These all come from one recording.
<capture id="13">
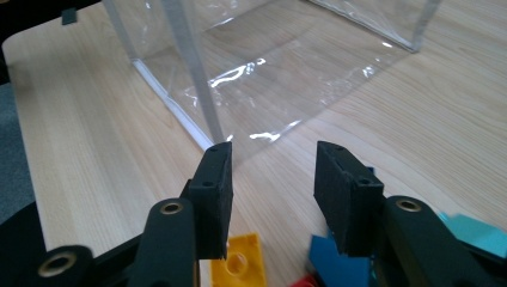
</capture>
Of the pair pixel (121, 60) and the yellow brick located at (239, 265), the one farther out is pixel (121, 60).
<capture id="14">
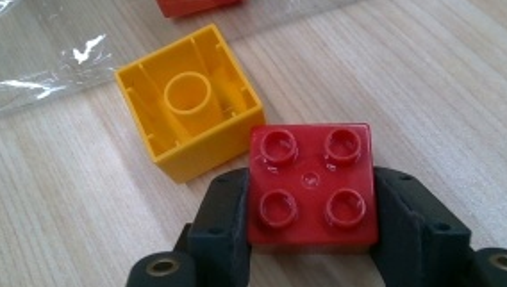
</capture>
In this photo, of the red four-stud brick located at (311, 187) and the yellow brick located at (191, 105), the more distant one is the yellow brick.
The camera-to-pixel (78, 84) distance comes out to 0.141 metres.
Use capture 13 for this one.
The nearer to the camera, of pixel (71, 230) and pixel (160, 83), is pixel (71, 230).
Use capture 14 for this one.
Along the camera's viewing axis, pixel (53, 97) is 0.140 metres out.
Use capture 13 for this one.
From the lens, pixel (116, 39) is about 0.347 metres away.
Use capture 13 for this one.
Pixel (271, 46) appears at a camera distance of 0.305 metres.
